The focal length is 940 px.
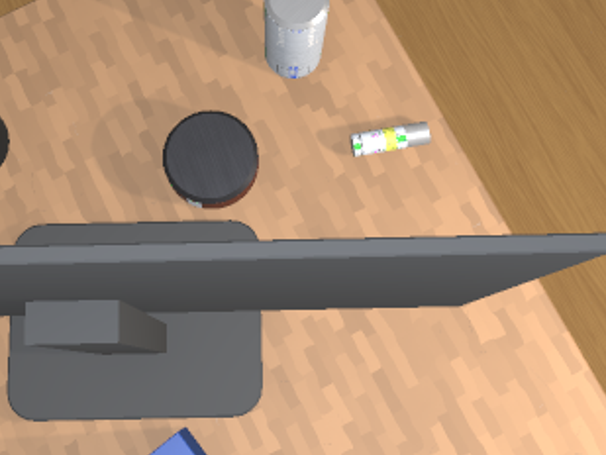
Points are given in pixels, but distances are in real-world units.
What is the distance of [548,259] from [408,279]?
0.091m

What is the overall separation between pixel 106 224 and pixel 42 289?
1.121ft

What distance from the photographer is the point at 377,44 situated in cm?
87.7

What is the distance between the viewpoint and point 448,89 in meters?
1.756

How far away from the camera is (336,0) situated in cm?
88.2

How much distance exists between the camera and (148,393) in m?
0.811

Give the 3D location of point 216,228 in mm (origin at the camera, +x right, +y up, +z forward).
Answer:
(-77, -1, 834)

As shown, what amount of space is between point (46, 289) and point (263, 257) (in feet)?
0.528

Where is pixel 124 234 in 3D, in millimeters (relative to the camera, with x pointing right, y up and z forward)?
(-159, -6, 830)

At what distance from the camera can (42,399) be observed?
2.645 feet

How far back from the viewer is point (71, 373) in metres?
0.810

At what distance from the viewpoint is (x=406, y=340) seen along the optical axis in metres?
0.836

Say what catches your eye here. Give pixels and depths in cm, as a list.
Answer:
- can (295, 22): 73.7 cm
- monitor (91, 293): 52.3 cm
- battery (389, 138): 84.2 cm

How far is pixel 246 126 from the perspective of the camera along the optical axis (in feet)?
2.714
